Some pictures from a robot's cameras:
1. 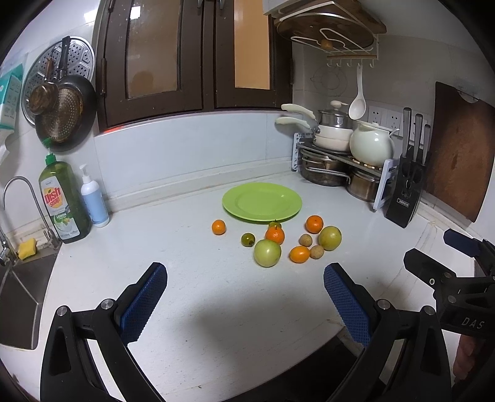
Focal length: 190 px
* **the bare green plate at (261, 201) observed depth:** 0.546 metres
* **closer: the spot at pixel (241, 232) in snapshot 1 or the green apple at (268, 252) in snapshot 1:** the green apple at (268, 252) in snapshot 1
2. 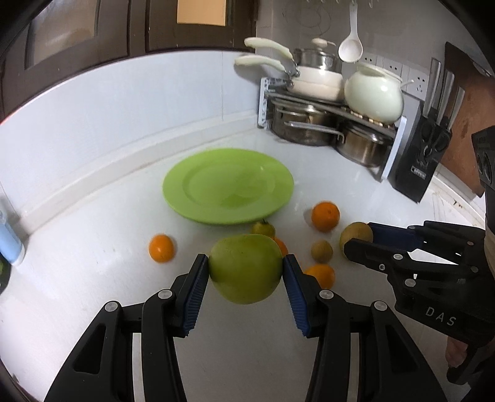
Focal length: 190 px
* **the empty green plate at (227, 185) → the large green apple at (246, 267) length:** 0.233 metres
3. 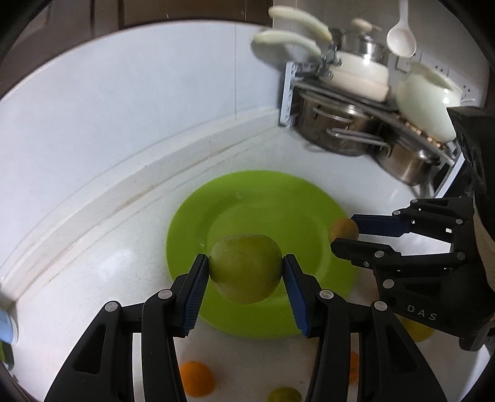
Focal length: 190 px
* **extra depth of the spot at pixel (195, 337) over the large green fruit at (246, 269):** 0.045 metres
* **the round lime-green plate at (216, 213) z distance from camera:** 0.237 metres
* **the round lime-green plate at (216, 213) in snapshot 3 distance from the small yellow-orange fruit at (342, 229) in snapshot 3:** 0.149 metres
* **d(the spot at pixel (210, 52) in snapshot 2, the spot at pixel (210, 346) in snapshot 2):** 0.539 metres
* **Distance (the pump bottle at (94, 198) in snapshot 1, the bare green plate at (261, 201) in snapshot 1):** 0.478 metres
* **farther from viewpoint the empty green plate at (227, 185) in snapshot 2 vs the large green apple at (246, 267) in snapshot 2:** the empty green plate
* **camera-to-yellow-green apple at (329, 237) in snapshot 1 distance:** 0.351 metres
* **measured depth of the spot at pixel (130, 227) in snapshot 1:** 0.441 metres
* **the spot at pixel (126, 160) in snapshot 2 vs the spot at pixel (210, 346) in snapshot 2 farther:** the spot at pixel (126, 160) in snapshot 2
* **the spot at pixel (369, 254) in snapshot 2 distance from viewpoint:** 0.116 metres
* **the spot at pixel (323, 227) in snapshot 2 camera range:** 0.241 metres
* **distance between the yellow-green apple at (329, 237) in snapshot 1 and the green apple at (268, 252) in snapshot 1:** 0.135 metres
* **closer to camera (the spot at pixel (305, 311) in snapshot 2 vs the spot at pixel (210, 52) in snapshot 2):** the spot at pixel (305, 311) in snapshot 2
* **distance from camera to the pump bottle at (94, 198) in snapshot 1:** 0.393 metres
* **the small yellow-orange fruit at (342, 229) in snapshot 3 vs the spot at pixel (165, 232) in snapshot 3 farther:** the spot at pixel (165, 232) in snapshot 3
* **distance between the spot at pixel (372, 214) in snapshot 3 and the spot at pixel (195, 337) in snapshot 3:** 0.294 metres
